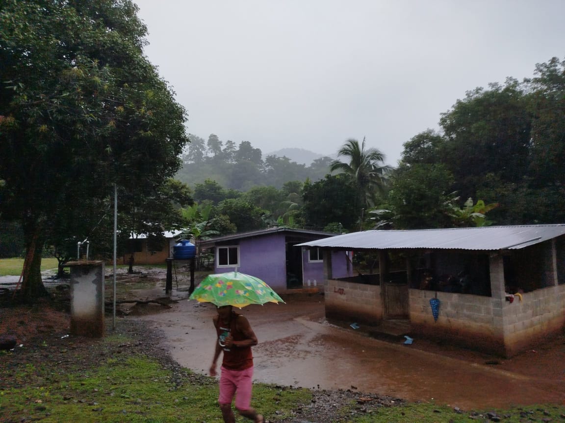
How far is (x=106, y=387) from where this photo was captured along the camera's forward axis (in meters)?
6.14

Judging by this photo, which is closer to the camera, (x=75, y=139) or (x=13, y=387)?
(x=13, y=387)

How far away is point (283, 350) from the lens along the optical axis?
384 inches

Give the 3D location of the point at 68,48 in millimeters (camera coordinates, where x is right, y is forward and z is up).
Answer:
(-6404, 12156, 4893)

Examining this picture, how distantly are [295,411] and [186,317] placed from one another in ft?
31.4

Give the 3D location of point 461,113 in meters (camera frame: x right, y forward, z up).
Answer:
(11.26, 25.53, 6.15)

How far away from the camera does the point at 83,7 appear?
13070 mm

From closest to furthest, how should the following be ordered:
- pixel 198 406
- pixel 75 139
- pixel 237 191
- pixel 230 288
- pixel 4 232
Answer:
pixel 230 288 → pixel 198 406 → pixel 75 139 → pixel 4 232 → pixel 237 191

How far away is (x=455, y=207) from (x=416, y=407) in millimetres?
16562

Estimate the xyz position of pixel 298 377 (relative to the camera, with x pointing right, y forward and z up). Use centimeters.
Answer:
(30, 757, -310)

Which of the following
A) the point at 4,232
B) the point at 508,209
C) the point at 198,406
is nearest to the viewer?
the point at 198,406

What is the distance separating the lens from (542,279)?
33.3ft

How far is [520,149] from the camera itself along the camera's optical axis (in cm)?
2344

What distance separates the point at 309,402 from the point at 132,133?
982cm

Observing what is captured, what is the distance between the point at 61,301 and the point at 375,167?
907 inches

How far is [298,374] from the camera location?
7766 mm

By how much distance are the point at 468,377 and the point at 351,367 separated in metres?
2.16

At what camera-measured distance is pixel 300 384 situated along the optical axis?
23.3 feet

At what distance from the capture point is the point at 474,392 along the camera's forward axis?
21.6 feet

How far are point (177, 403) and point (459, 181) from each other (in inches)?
939

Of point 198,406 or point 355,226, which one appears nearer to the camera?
point 198,406

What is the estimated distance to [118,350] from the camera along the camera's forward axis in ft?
28.8

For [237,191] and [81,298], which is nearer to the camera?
[81,298]
